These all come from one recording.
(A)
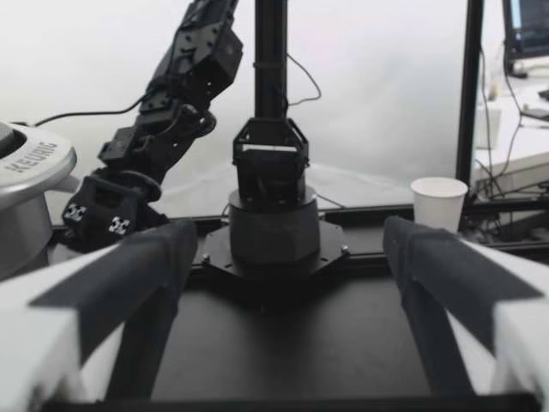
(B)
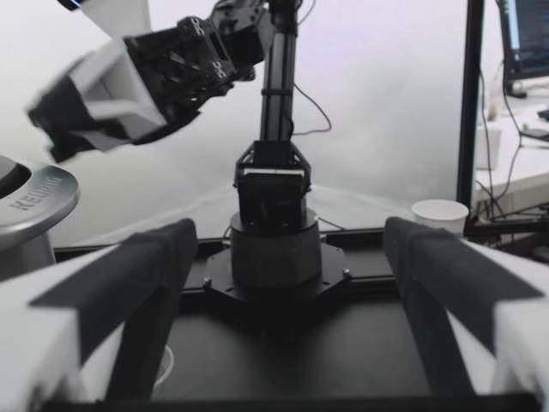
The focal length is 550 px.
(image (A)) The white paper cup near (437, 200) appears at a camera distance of 732 mm.
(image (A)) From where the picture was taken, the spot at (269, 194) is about 688 mm away.
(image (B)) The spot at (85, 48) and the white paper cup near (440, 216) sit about 613 mm from each other.
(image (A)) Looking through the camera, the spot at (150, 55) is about 903 mm away.
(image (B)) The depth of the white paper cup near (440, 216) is 751 mm.
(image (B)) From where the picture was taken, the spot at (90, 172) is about 937 mm away.
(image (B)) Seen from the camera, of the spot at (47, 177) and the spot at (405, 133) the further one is the spot at (405, 133).
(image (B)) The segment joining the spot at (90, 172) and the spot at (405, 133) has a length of 539 mm.
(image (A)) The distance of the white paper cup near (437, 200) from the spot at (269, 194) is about 226 mm.
